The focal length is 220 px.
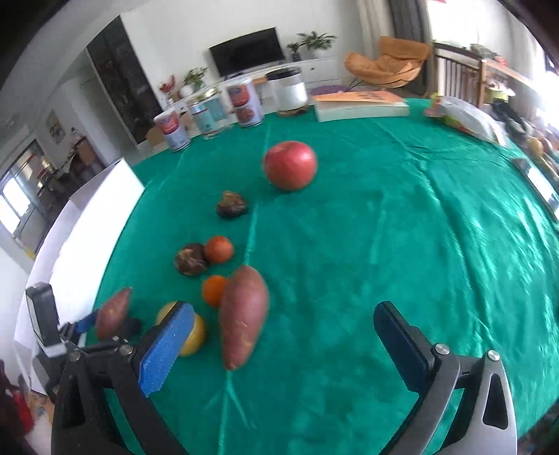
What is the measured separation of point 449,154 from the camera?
256 mm

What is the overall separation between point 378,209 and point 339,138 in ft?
0.607

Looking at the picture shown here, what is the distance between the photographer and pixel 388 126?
33.6cm

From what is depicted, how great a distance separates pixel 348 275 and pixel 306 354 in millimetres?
81

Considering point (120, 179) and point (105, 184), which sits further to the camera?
point (120, 179)

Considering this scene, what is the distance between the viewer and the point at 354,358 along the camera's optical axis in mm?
146

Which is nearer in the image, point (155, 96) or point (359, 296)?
point (359, 296)

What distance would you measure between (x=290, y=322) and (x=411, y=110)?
518mm

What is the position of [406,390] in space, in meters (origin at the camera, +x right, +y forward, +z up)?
(0.096, 0.117, -0.116)

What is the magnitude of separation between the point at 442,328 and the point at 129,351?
8.38 inches

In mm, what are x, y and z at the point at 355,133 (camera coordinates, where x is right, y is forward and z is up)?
(133, 341, 196)

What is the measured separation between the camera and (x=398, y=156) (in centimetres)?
27.5

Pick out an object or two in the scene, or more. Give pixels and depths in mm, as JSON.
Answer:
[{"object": "book", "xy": [360, 105], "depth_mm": 362}]

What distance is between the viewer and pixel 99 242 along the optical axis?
29.0 centimetres

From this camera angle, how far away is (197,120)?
1.451ft

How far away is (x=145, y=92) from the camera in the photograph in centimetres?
203.6

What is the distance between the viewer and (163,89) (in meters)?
2.091

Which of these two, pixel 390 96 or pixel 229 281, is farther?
pixel 390 96
